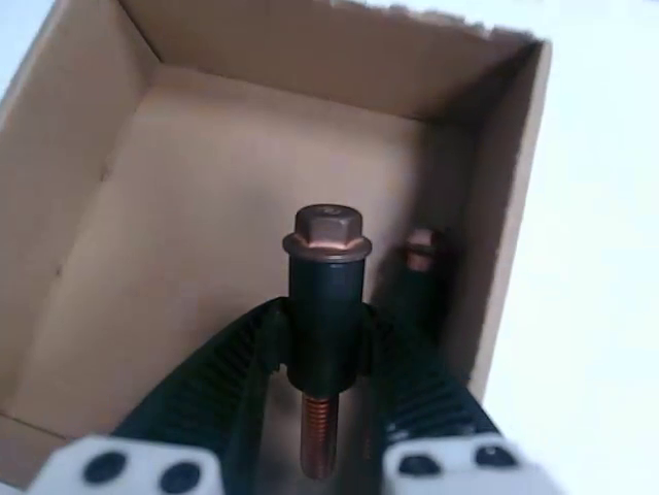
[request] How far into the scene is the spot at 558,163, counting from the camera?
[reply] 0.206 m
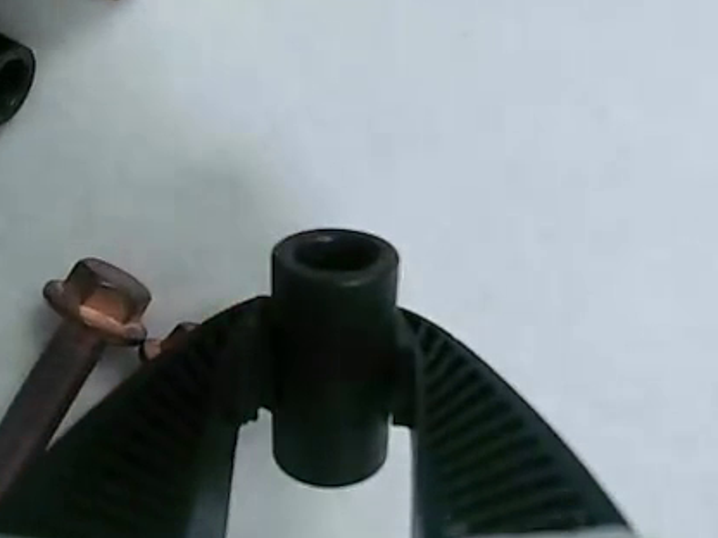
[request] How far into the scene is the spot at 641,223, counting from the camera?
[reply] 0.166 m
